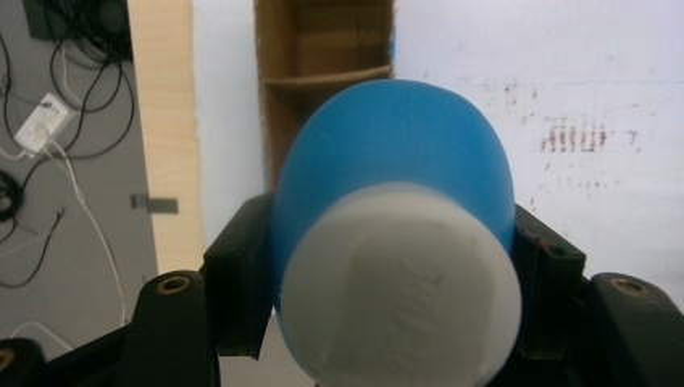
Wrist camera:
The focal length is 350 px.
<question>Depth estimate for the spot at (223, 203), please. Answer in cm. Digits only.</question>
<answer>47.5</answer>
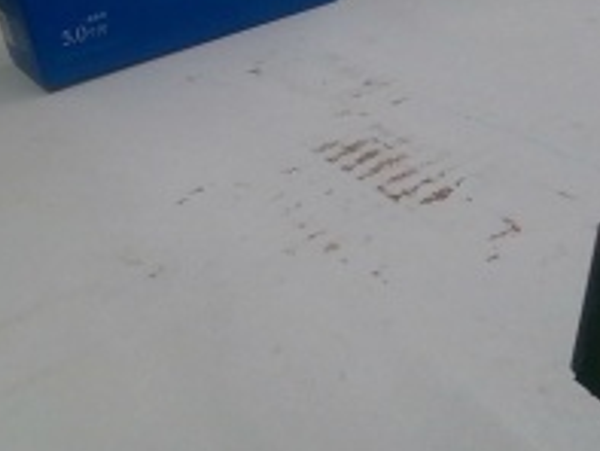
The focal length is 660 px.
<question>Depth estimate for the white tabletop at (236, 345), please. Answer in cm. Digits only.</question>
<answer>23.6</answer>
